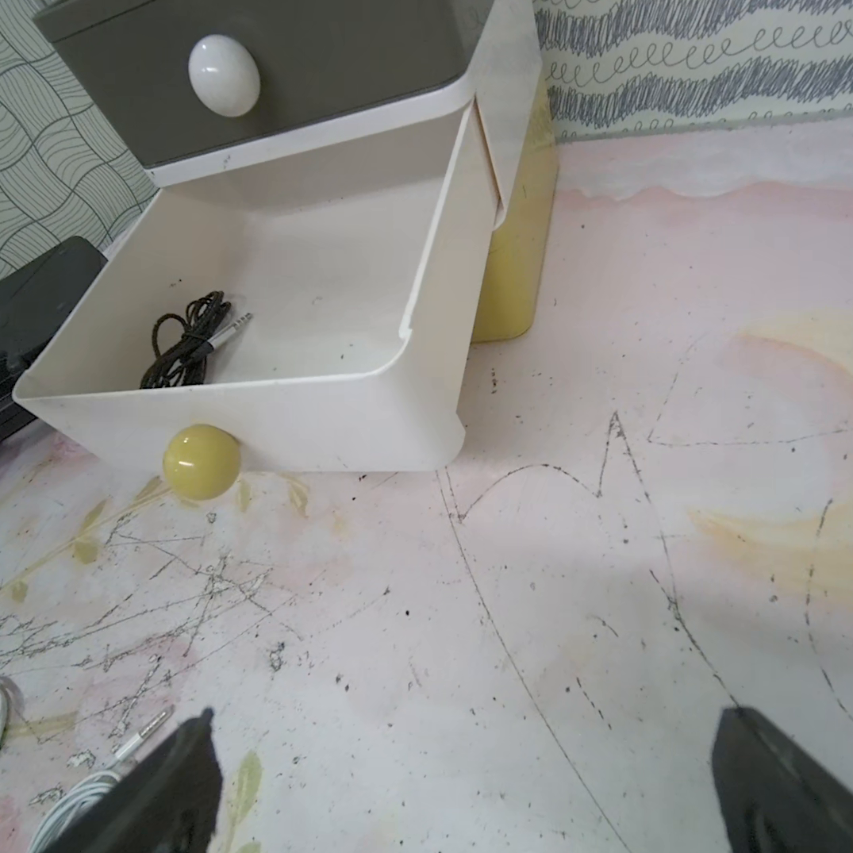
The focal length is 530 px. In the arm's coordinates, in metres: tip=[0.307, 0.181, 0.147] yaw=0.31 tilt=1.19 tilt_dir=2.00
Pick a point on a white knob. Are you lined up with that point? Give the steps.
White knob: pixel (225, 74)
Where the gripper would land if lowered vertically: (570, 837)
Offset right in the image ≈ -0.093 m
Offset up in the image ≈ 0.233 m
Image right, in the arm's axes = (cos(yaw), sin(yaw)) = (cos(0.31), sin(0.31)) = (0.952, 0.305)
Image up, in the arm's axes = (-sin(yaw), cos(yaw)) = (-0.305, 0.952)
Move = offset right × image right + offset up × image up = -0.093 × (0.952, 0.305) + 0.233 × (-0.305, 0.952) = (-0.160, 0.193) m
New position = tip + move = (0.307, 0.181) + (-0.160, 0.193) = (0.147, 0.374) m
Length of the move = √((-0.160)² + 0.193²) = 0.251 m
Lined up (within 0.02 m)? 0.251 ≥ 0.02, so no
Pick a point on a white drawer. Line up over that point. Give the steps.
White drawer: pixel (341, 236)
Where the gripper would land if lowered vertically: (570, 837)
Offset right in the image ≈ -0.092 m
Offset up in the image ≈ 0.268 m
Image right, in the arm's axes = (cos(yaw), sin(yaw)) = (cos(0.31), sin(0.31)) = (0.952, 0.305)
Image up, in the arm's axes = (-sin(yaw), cos(yaw)) = (-0.305, 0.952)
Move = offset right × image right + offset up × image up = -0.092 × (0.952, 0.305) + 0.268 × (-0.305, 0.952) = (-0.169, 0.227) m
New position = tip + move = (0.307, 0.181) + (-0.169, 0.227) = (0.138, 0.408) m
Length of the move = √((-0.169)² + 0.227²) = 0.283 m
Lined up before moving (within 0.02 m)? 0.283 ≥ 0.02, so no
